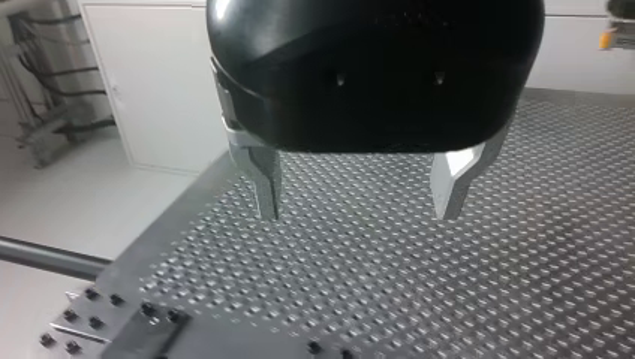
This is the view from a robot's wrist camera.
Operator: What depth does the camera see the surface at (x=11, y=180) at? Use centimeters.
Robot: 201 cm.
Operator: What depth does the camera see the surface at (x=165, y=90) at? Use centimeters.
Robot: 175 cm.
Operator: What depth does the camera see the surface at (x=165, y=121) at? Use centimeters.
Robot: 184 cm.
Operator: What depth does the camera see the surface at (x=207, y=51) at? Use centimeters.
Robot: 159 cm.
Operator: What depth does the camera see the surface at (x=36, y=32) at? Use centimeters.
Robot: 195 cm.
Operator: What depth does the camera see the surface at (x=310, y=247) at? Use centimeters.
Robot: 52 cm.
